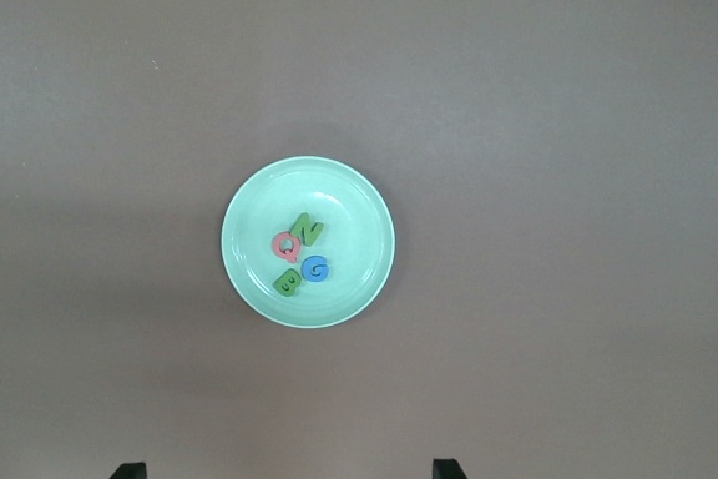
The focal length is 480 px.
[request] How much more must the gripper move forward for its fingers to be level with the mint-green round plate at (320, 187)? Reply in plain English.
[reply] Looks like 409 mm.
[request] In the camera on the hand, the mint-green round plate at (320, 187) is how much up or down from the gripper center line? Reply in plain English.
[reply] Target offset 134 mm up.
[request] The mint-green round plate at (320, 187), relative to the gripper: left side or right side? Reply in plain English.
[reply] Confirmed: right.
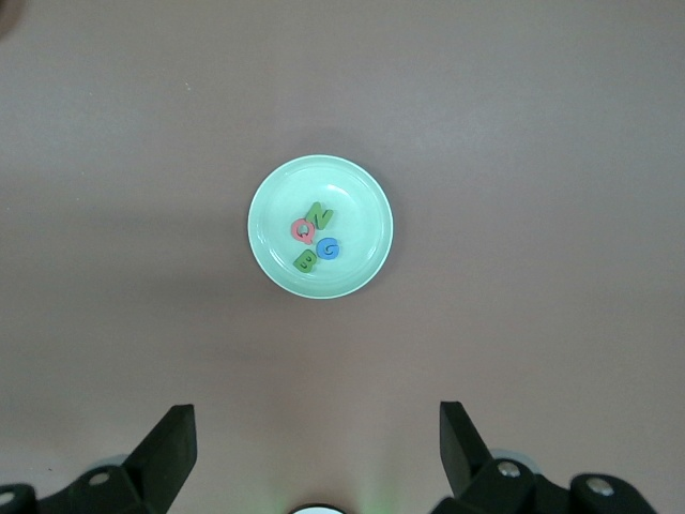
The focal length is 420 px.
[request] How much more must the gripper move forward for its fingers to be level with the mint-green round plate at (329, 181)? Reply in plain English.
[reply] Looks like 425 mm.
[request] In the camera on the hand, the mint-green round plate at (329, 181) is how much up or down from the gripper center line? Reply in plain English.
[reply] Target offset 118 mm up.
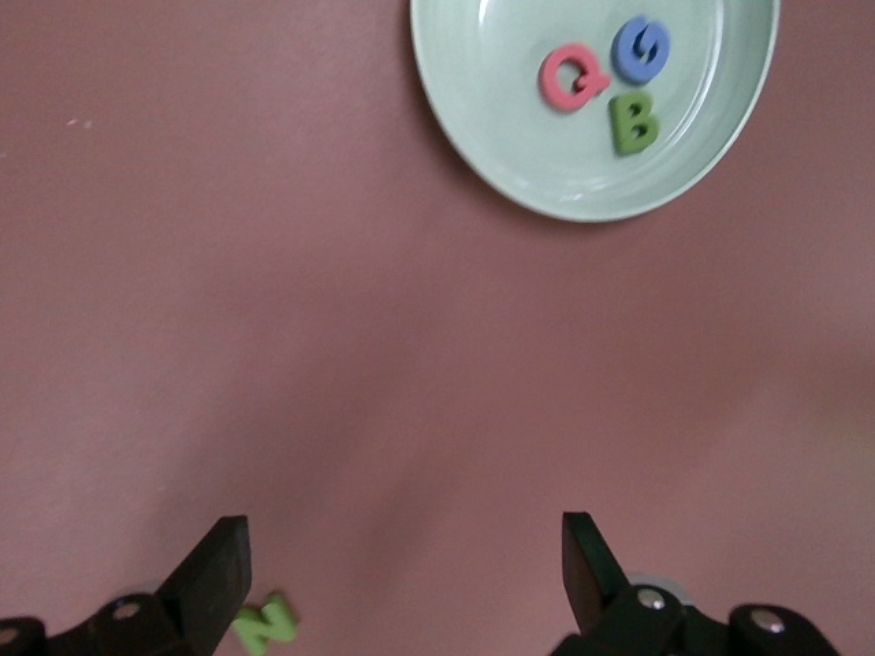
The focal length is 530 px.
[request] How much more must the gripper move forward for its fingers to be level with the pale mint plate at (551, 160)? Reply in plain English.
[reply] Looks like 144 mm.
[request] In the camera on the hand, the pale mint plate at (551, 160) is how much up or down from the gripper center line? Reply in plain English.
[reply] Target offset 138 mm up.
